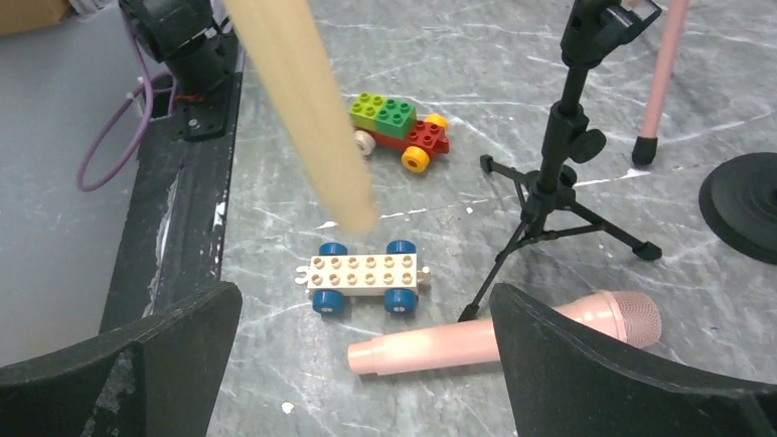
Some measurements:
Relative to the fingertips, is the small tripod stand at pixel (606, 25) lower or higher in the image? higher
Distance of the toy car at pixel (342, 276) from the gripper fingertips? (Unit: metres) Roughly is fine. roughly 0.24 metres
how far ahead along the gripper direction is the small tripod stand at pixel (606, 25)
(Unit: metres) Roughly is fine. roughly 0.12 metres
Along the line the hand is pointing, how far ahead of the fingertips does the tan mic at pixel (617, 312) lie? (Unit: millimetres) roughly 79 millimetres
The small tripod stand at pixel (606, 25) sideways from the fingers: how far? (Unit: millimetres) 109 millimetres right
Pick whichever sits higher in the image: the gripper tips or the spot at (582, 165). the spot at (582, 165)
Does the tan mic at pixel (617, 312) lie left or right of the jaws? right
